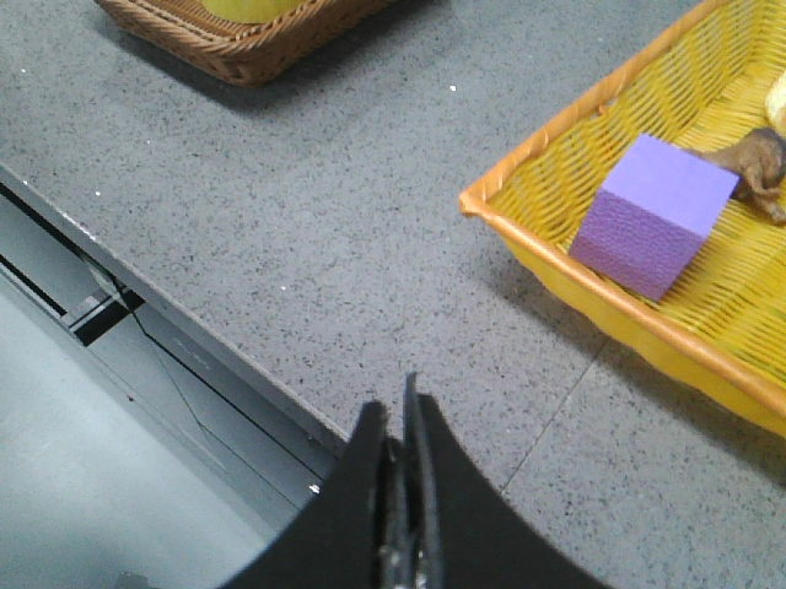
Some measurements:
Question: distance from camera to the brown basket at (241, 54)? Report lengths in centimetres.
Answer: 43.6 centimetres

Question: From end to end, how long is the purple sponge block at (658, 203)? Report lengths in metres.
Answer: 0.081 metres

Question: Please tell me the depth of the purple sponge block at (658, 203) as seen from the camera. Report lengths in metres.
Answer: 0.322 metres

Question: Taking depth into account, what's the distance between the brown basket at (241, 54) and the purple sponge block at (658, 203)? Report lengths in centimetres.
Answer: 29.9 centimetres

